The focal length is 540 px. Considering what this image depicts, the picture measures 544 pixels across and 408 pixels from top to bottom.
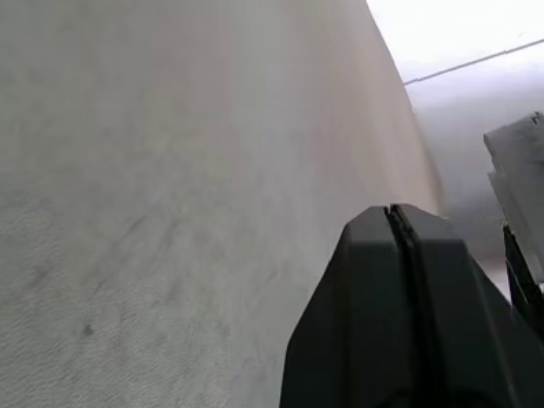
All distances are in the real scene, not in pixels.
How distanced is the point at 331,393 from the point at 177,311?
0.10 metres

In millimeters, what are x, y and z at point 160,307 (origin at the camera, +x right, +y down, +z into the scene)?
(-30, 28, 150)

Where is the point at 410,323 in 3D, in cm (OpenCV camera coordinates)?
(1.7, 1.5, 6.7)

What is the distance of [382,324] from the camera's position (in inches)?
2.62

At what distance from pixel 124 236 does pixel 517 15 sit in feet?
2.88

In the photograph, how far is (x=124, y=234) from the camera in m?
0.14

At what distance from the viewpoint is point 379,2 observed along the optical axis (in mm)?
825

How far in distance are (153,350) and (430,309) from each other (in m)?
0.09

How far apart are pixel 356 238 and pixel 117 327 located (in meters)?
0.08

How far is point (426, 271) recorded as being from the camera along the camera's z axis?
7.1 centimetres

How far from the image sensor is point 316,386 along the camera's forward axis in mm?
63

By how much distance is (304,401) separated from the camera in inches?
2.45

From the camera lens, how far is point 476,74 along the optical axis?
0.92 meters

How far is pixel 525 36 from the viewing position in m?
0.86

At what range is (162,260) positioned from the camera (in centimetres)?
15.7

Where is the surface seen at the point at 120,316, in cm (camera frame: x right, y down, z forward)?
(-3.6, 2.7, 13.5)
